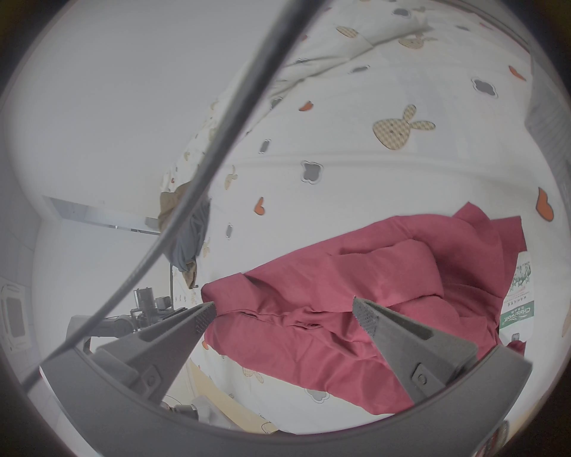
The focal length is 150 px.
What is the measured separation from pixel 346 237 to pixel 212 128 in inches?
25.41

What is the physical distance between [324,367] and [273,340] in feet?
0.323

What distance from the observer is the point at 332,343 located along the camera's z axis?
0.168 meters

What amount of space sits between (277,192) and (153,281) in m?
3.112

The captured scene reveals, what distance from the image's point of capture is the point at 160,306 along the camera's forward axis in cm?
31.5

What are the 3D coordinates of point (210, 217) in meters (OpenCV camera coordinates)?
(-0.281, -0.039, 0.545)

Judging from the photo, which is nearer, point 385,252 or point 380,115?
point 385,252

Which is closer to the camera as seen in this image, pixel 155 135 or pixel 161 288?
pixel 155 135

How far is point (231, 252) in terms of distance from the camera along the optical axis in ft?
1.298

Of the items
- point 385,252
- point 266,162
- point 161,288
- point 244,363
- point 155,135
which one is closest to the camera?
point 385,252

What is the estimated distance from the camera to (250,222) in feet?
1.157

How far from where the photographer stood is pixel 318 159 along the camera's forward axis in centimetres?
24.5

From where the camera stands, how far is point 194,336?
6.3 centimetres

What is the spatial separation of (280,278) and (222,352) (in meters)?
0.284

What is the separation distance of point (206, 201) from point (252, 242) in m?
0.369

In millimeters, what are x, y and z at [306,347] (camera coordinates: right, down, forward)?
(32, 173, 190)

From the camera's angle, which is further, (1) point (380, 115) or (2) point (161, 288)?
(2) point (161, 288)

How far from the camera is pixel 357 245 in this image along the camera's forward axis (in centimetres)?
17.6

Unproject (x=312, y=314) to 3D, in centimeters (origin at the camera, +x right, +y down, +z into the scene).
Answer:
(3.7, 11.7, 19.2)

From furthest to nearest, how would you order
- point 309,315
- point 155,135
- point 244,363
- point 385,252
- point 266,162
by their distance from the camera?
point 155,135, point 266,162, point 244,363, point 309,315, point 385,252

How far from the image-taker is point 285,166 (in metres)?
0.299

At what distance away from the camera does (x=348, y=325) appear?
150 mm

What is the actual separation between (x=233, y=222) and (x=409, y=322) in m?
0.415
